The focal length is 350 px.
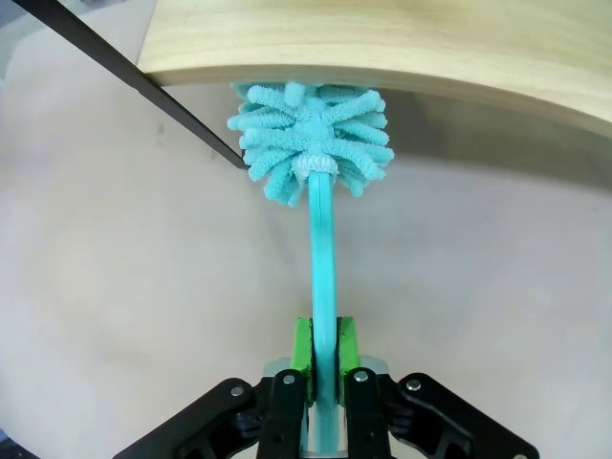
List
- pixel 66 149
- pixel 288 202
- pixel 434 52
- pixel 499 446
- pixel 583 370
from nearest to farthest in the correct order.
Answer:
pixel 499 446, pixel 434 52, pixel 288 202, pixel 583 370, pixel 66 149

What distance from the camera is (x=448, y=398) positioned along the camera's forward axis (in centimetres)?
9.0

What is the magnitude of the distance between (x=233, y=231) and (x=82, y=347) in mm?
210

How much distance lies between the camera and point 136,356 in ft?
0.94

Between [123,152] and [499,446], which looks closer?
[499,446]

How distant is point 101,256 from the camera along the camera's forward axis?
0.29 meters

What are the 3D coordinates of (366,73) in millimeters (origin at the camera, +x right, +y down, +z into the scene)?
(22, -58, 110)

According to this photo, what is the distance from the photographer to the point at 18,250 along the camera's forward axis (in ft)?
1.00

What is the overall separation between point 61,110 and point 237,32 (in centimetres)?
32.0

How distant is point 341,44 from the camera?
10.8 cm

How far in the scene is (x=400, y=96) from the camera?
0.27 m

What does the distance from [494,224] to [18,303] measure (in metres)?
0.51

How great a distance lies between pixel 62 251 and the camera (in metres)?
0.30

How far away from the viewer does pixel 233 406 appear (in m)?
0.09

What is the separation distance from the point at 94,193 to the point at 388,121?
282mm

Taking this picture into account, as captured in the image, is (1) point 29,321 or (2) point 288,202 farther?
(1) point 29,321

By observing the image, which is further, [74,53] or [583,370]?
[74,53]

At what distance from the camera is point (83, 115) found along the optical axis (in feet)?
0.97

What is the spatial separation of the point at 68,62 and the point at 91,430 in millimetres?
429

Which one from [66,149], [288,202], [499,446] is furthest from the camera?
[66,149]

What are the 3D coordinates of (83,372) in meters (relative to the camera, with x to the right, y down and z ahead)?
(-0.234, 0.143, 0.293)

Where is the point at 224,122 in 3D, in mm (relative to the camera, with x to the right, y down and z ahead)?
(-69, -99, 280)

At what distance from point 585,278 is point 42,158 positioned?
1.891ft
